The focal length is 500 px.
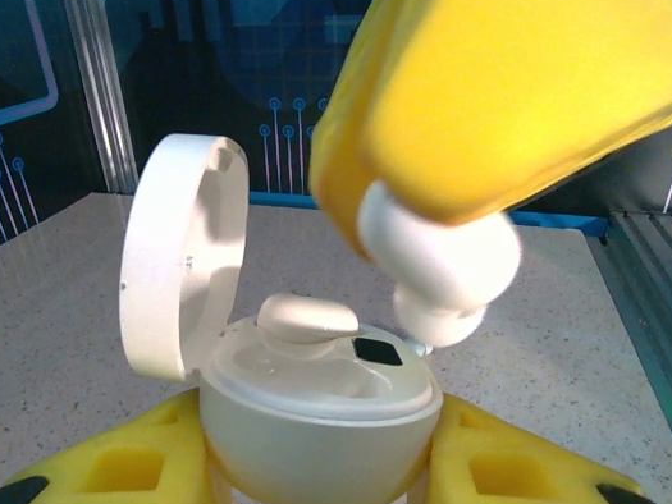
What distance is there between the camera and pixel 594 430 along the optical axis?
0.344m

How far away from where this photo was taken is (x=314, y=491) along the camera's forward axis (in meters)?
0.066

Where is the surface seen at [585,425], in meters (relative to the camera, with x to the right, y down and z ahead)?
(0.171, 0.119, 0.349)

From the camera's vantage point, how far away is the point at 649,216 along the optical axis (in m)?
0.643

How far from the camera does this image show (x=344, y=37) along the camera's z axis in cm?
64.0

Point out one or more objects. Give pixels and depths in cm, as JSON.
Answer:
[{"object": "white charging case", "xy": [319, 431], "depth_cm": 6.3}]

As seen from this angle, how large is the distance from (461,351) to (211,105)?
51.6 cm

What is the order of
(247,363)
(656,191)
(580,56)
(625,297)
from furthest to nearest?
(656,191) > (625,297) > (247,363) > (580,56)

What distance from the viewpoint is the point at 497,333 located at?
44.0cm

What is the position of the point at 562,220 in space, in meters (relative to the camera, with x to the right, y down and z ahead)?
(0.299, -0.042, 0.672)

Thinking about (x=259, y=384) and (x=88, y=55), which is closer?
(x=259, y=384)

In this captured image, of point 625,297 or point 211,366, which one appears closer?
point 211,366

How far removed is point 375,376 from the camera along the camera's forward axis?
7.5cm

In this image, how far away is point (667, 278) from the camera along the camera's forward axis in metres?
0.518

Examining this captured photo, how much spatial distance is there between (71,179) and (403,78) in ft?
2.557

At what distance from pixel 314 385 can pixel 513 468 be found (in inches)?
1.17

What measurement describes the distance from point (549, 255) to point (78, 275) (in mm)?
523

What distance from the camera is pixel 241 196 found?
103 mm
